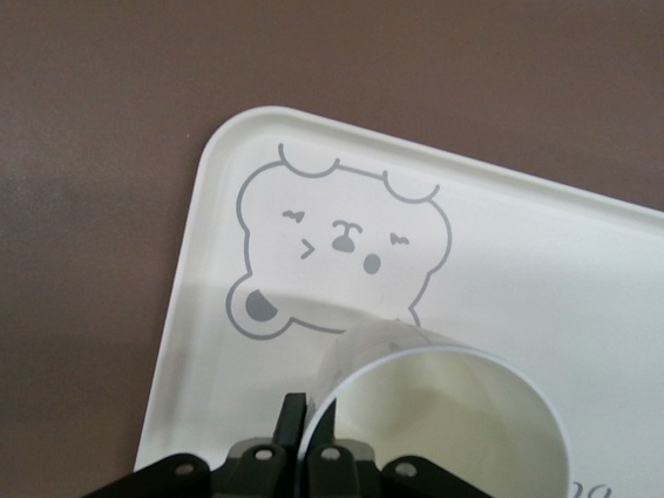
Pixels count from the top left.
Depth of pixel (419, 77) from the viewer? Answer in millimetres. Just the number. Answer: 220
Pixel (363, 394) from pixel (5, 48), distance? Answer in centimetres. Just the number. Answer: 21.4
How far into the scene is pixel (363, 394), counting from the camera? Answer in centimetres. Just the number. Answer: 20.1
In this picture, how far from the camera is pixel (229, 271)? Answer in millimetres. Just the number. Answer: 208
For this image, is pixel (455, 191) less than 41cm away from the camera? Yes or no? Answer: yes
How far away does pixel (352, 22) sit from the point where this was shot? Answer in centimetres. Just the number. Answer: 21.5
